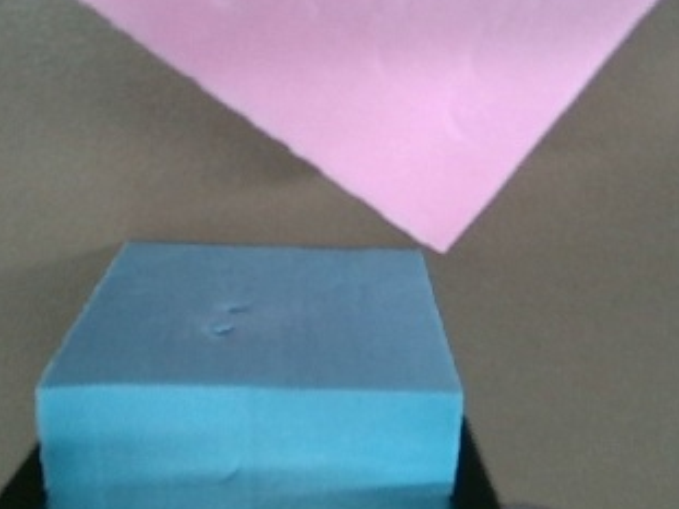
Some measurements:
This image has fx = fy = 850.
- closest to cam between the blue block located at x=247, y=475 and point x=22, y=88?
- I'd say the blue block located at x=247, y=475.
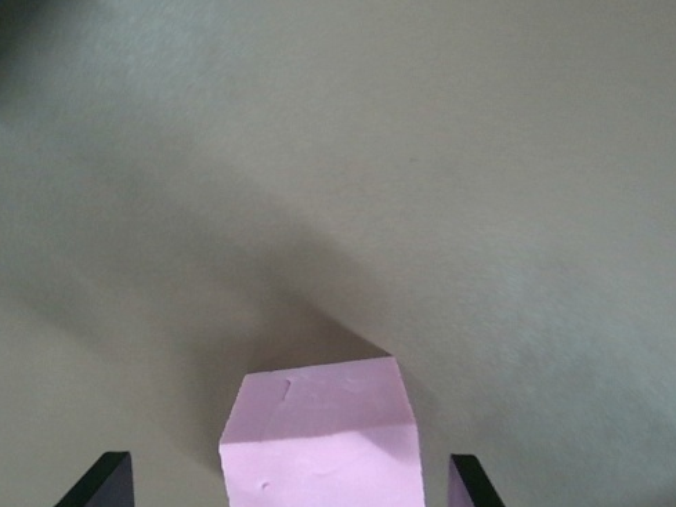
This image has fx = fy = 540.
- closest to cam between point x=519, y=329 and the pink block located at x=322, y=482?
- I'd say the pink block located at x=322, y=482.
